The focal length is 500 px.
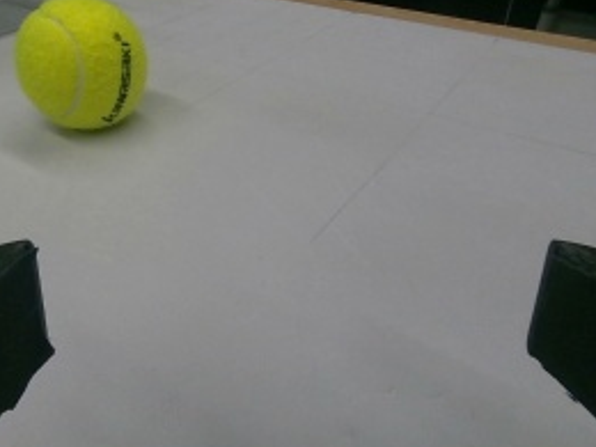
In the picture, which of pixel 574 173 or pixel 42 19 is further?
pixel 574 173

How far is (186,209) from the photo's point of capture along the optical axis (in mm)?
211

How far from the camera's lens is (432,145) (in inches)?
10.37

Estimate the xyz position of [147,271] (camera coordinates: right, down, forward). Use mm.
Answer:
(-56, 18, 181)

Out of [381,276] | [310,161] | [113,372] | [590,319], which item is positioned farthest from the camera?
[310,161]

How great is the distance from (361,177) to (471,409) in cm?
12.0

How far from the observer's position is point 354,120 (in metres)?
0.28

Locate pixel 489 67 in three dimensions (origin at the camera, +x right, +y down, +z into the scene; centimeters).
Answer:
(12.4, -10.2, 34.6)

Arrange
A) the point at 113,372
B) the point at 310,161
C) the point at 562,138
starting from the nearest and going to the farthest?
1. the point at 113,372
2. the point at 310,161
3. the point at 562,138

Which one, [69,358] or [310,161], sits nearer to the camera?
[69,358]

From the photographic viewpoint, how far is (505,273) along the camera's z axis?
193 millimetres

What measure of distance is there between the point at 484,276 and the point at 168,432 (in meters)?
0.12

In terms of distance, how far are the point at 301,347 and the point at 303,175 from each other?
10.0 centimetres

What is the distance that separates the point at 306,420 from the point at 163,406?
4.1 cm

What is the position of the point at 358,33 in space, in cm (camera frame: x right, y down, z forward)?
(4.5, -14.6, 39.5)

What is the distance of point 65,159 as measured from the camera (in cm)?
23.8

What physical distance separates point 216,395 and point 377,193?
12.2cm

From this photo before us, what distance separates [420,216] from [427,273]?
3.4 centimetres

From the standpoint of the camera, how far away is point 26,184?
0.723 ft

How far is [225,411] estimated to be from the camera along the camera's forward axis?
0.14 metres

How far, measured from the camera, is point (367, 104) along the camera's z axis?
0.30 metres

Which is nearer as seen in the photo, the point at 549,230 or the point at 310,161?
the point at 549,230

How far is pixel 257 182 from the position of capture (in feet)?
0.76
